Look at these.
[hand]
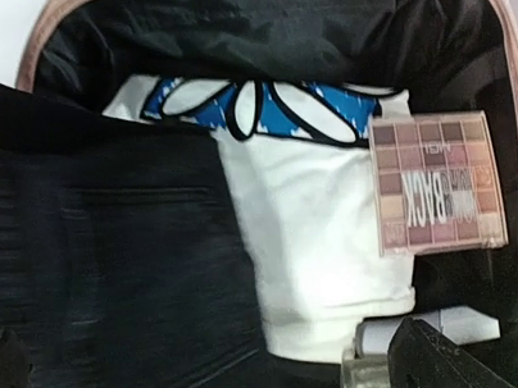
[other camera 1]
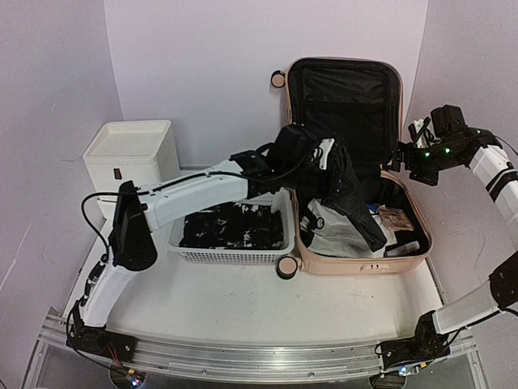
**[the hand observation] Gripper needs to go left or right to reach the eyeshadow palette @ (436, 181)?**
right

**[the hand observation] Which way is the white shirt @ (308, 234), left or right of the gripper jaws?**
right

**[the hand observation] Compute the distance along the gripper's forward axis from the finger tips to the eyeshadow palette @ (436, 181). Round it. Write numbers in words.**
seven inches

